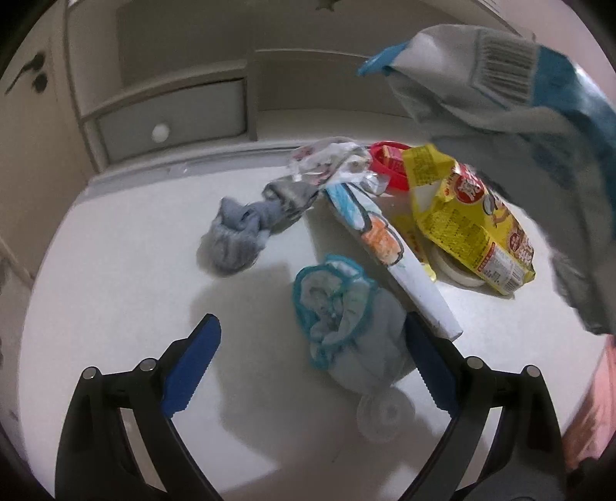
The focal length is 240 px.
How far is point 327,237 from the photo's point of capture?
0.615 feet

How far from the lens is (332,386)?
0.118 m

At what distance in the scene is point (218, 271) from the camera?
16.1cm

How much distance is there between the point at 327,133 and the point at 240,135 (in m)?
0.123

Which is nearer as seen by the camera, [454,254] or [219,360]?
[219,360]

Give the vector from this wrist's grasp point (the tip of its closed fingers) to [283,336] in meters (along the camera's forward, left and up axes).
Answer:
(0.006, 0.015, -0.017)

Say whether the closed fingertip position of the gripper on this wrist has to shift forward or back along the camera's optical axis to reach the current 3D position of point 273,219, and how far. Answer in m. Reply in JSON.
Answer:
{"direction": "forward", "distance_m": 0.037}

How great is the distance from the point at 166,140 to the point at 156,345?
0.276 meters

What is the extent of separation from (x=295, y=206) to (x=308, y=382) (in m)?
0.118

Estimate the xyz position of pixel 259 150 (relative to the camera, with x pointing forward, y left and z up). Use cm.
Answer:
(27.0, 6.2, 12.5)

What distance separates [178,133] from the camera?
0.260 meters

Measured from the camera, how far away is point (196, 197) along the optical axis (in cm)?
21.1

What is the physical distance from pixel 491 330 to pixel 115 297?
298mm

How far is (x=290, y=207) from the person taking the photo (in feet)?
0.559

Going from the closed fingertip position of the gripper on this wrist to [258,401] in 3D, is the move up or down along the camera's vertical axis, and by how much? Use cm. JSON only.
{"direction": "down", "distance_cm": 4.8}

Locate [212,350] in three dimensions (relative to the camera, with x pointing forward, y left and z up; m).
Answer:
(0.099, 0.046, -0.047)

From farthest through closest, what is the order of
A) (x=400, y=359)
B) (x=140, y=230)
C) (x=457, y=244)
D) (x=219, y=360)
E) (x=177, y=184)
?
(x=177, y=184), (x=140, y=230), (x=457, y=244), (x=219, y=360), (x=400, y=359)

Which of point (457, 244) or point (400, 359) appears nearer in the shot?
point (400, 359)

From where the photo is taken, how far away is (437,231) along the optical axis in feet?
0.508

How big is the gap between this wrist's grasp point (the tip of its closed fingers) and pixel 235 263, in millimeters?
62

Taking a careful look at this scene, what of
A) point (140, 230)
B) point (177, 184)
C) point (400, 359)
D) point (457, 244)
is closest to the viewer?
point (400, 359)

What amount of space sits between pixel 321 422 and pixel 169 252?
164mm

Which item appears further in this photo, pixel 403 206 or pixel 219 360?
pixel 403 206

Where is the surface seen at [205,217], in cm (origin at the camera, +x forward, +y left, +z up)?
(19.4, 9.2, 2.9)

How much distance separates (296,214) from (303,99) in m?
0.316

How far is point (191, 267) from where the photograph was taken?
6.35 inches

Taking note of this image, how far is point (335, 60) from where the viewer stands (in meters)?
0.215
